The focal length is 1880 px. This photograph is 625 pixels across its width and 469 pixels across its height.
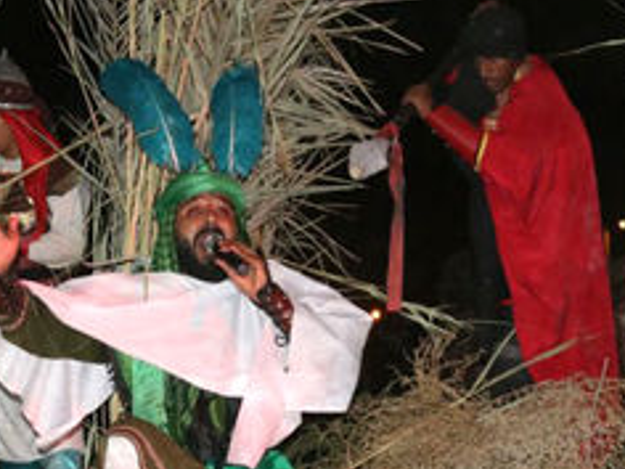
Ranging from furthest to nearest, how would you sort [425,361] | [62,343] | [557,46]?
[557,46] > [425,361] > [62,343]

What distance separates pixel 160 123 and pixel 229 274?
1.57 feet

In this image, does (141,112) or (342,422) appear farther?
(342,422)

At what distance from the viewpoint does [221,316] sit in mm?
5329

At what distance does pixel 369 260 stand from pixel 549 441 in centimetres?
616

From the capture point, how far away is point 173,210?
5.41 m

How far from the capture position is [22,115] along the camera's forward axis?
20.4ft

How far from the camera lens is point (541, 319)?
6426 millimetres

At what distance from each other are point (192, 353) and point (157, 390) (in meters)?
0.20

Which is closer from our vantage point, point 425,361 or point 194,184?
point 194,184

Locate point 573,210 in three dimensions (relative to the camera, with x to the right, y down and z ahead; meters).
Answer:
(0.89, -0.08, 6.50)

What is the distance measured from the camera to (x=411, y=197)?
13.2m

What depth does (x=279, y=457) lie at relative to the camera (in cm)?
544

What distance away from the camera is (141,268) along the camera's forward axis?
5.53 meters

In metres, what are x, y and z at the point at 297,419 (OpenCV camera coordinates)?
(-0.04, 0.53, 5.37)

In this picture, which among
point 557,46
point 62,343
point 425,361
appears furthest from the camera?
point 557,46

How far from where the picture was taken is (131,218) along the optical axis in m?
5.56

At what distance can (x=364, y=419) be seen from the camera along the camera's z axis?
6.40 m

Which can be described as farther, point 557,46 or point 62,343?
point 557,46

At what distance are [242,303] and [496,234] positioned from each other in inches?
60.5

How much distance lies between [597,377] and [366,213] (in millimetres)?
6444

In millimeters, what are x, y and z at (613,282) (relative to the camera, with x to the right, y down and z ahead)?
(1233, 198, 7820)

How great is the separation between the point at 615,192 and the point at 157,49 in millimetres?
6924
